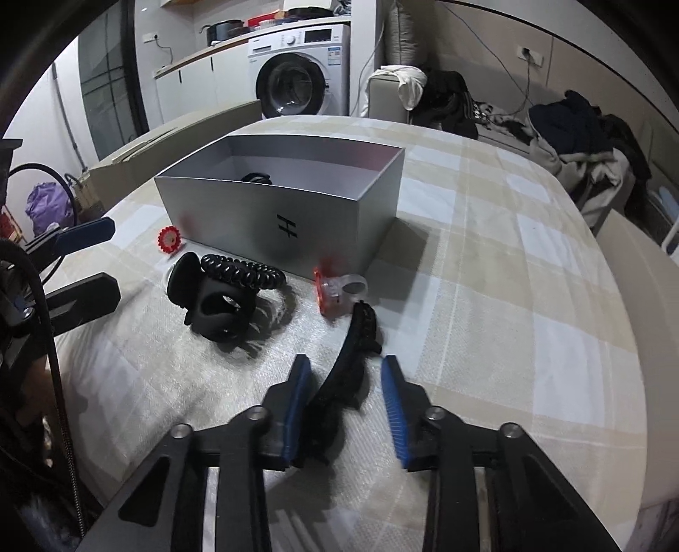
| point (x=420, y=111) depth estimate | 34.2 inches |
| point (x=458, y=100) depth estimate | 35.5 inches |
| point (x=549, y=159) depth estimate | 28.2 inches |
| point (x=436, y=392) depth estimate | 4.8 inches |
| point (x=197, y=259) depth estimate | 4.9 inches |
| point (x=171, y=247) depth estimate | 7.3 inches |
